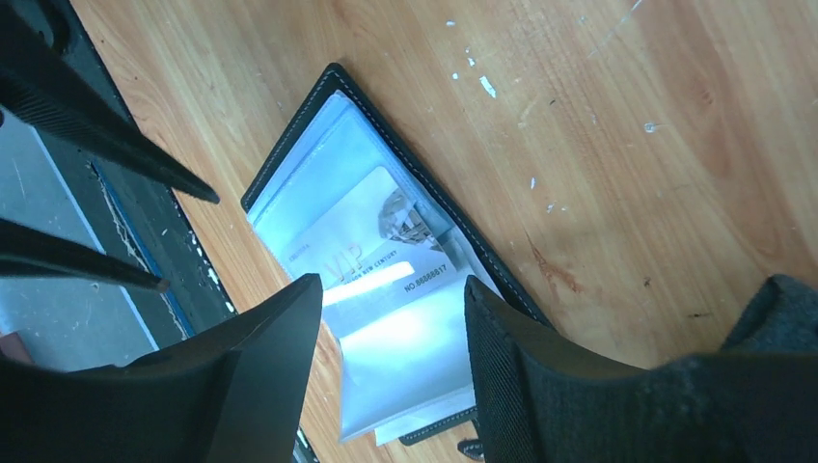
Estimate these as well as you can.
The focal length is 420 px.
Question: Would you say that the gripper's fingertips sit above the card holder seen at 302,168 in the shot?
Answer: no

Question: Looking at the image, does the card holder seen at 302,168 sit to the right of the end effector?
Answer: no

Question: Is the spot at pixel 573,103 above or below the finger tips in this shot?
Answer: above

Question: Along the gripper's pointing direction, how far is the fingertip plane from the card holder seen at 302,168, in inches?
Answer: about 2.4 inches

